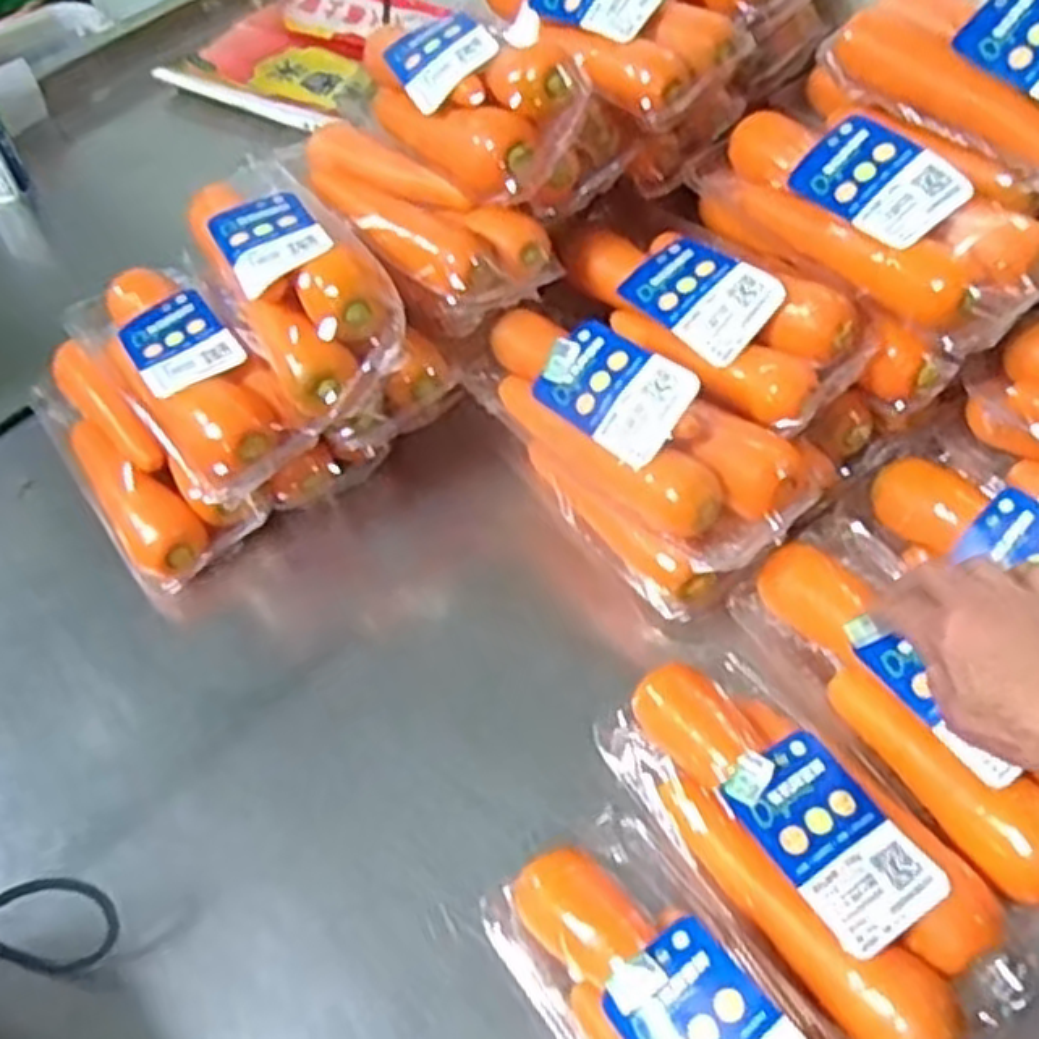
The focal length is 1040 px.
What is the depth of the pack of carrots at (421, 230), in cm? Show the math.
Edge pixels: (336, 122), (505, 309)
Real span ≈ 16.8 cm
Span in the image = √((505 − 336)² + (309 − 122)²) = 252 px
Distance = focal length × real span / span in the image = 1040 × 16.8 / 252 = 69.3 cm
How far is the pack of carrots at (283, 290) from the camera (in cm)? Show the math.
Edge pixels: (214, 183), (358, 403)
Real span ≈ 16.5 cm
Span in the image = √((358 − 214)² + (403 − 183)²) = 263 px
Distance = focal length × real span / span in the image = 1040 × 16.5 / 263 = 65.2 cm
